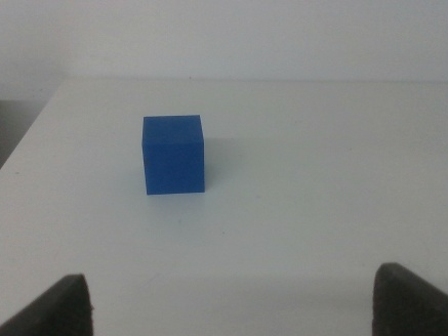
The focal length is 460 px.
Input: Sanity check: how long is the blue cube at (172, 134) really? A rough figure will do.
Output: 7 cm.
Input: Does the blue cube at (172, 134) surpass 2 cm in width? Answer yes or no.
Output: Yes.
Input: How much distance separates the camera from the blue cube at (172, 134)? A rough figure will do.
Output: 38 cm.
